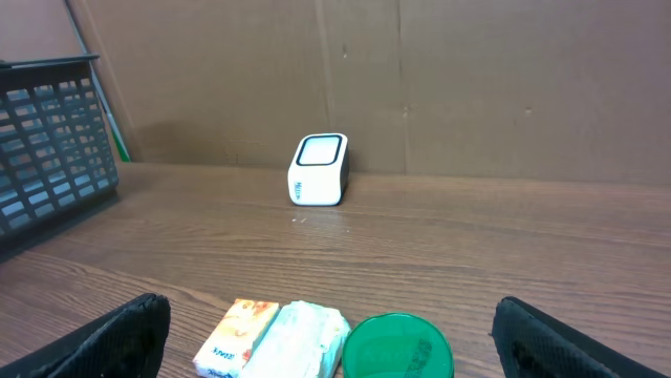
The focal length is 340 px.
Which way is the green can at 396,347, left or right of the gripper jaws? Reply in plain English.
To center on the green can at 396,347, the arm must translate right.
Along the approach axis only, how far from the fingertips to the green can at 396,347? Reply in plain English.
The gripper's remaining advance to be level with the green can at 396,347 is 3.0 inches.
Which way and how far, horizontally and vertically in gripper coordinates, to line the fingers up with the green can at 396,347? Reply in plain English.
The alignment correction needed for the green can at 396,347 in gripper coordinates is 1.5 inches to the right and 4.0 inches down.
